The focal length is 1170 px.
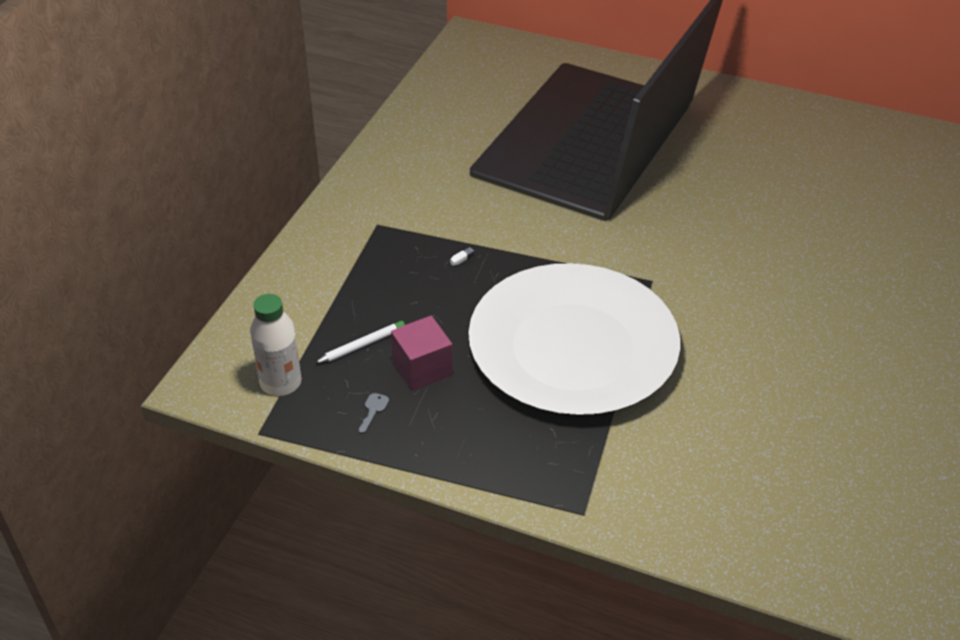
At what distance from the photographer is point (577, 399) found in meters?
1.28

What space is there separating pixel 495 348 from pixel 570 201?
0.29m

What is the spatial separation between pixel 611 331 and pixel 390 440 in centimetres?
29.7

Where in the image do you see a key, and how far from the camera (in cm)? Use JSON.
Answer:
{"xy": [373, 408], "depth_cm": 128.0}

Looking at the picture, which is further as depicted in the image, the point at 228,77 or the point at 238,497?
the point at 238,497

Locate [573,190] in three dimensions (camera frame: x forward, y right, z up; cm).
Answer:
(154.1, 12.3, 17.0)

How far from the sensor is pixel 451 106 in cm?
169.9

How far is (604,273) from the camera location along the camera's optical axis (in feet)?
4.63

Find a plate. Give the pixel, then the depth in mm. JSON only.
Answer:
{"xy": [574, 338], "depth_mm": 1357}

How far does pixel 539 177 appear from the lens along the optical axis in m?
1.56

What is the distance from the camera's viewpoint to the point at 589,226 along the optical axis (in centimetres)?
150.9

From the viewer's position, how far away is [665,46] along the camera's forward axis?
1772 mm

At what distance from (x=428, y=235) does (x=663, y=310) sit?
32.1 centimetres

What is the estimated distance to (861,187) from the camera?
1571 millimetres

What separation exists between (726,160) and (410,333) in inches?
22.52

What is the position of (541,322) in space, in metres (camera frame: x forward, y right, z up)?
(1.375, 0.072, -0.003)

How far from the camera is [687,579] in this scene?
3.721ft

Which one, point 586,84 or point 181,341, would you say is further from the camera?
point 181,341

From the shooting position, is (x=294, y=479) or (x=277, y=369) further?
(x=294, y=479)
